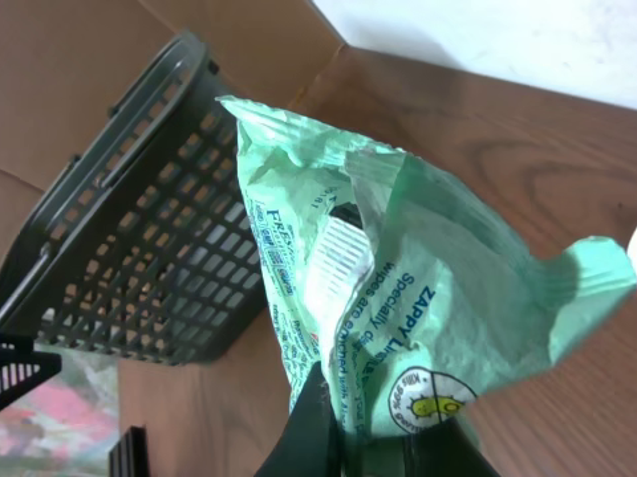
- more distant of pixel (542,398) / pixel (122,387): pixel (122,387)
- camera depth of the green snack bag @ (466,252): 6.7 centimeters
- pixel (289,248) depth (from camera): 8.1 centimeters
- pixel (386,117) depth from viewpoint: 67.7 centimeters
